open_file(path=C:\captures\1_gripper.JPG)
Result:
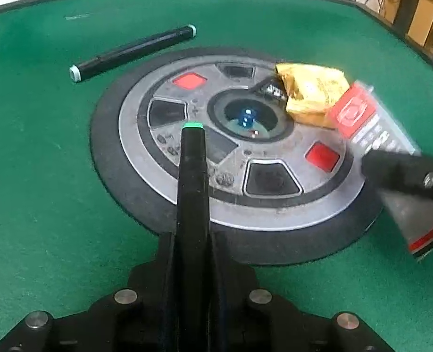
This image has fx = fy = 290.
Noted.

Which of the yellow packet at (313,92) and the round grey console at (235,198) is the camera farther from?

the yellow packet

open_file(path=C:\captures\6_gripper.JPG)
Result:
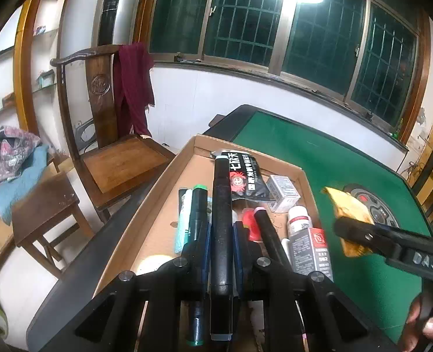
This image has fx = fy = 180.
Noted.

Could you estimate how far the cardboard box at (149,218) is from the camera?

about 17.1 cm

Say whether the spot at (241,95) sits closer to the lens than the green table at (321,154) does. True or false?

false

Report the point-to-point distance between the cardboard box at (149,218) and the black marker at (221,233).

about 10.2 cm

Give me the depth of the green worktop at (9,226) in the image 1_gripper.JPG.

about 12.3 cm

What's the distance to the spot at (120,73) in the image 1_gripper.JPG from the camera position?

about 22.6 cm

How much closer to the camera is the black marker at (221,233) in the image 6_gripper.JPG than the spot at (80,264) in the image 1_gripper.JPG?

2.0 cm

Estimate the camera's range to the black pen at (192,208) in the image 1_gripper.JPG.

about 12.0 cm

